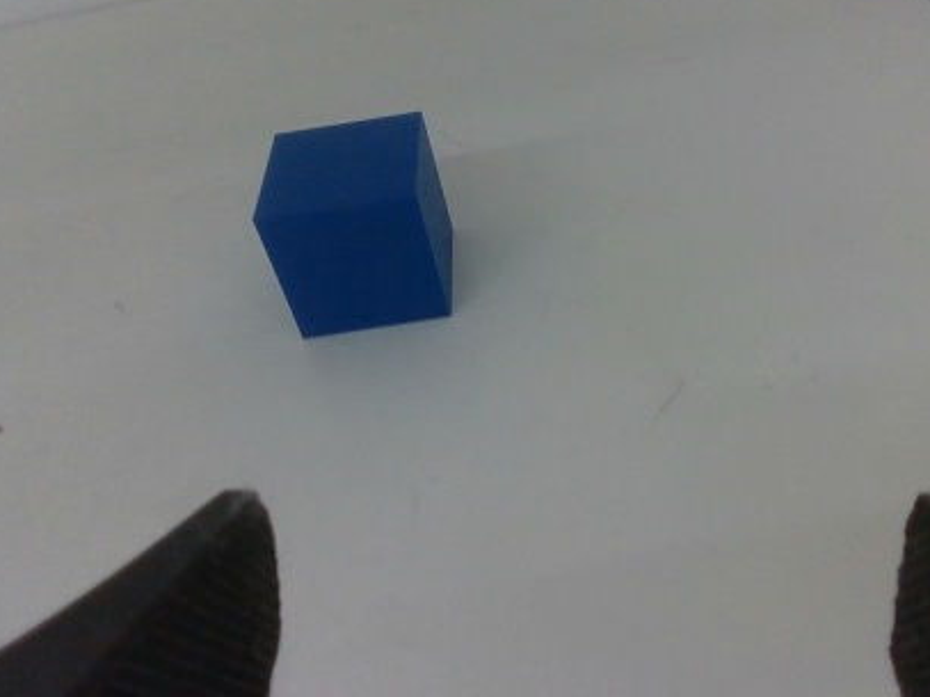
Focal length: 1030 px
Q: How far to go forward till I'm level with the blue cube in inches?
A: about 8.0 inches
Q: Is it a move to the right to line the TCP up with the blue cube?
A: no
